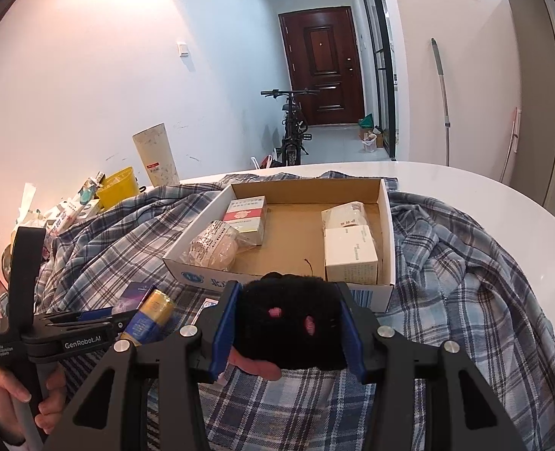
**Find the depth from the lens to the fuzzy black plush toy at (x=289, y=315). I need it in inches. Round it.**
Its depth is about 4 in.

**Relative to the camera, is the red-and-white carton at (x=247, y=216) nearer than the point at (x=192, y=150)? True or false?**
true

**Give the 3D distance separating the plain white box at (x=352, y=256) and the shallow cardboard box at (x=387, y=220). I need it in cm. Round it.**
Just about 8 cm.

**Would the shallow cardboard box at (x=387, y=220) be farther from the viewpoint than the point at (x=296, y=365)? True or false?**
true

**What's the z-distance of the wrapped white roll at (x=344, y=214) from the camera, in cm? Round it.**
The depth is 26 cm.

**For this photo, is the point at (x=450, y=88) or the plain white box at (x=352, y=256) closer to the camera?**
The plain white box at (x=352, y=256) is the nearer one.

